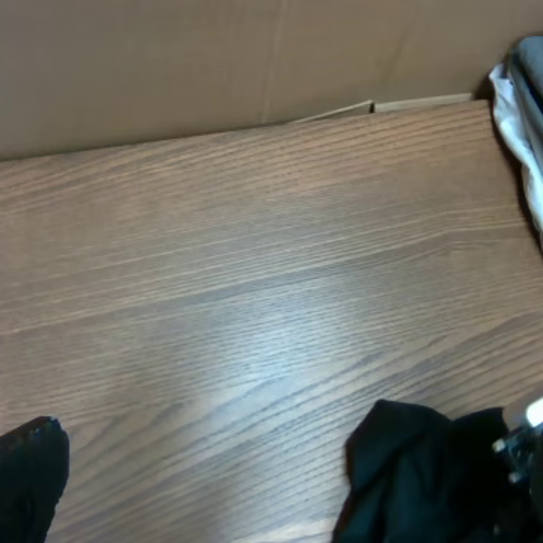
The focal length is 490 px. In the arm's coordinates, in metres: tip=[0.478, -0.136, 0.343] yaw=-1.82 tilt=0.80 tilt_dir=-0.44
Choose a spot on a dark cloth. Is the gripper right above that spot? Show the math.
Dark cloth: pixel (427, 472)
Spot straight below the gripper: (223, 440)
Offset right in the image ~ 0.169 m
Offset up in the image ~ -0.025 m
Image right, in the arm's axes = (cos(yaw), sin(yaw)) = (cos(-1.82), sin(-1.82)) = (-0.247, -0.969)
Image up, in the arm's axes = (-sin(yaw), cos(yaw)) = (0.969, -0.247)
Move = offset right * image right + offset up * image up = 0.169 * (-0.247, -0.969) + (-0.025) * (0.969, -0.247) = (-0.066, -0.158) m
Goal = tip + move = (0.478, -0.136) + (-0.066, -0.158) = (0.412, -0.294) m
Distance to move = sqrt((-0.066)**2 + (-0.158)**2) = 0.171 m
Lined up (within 0.02 m)? 0.171 >= 0.02, so no
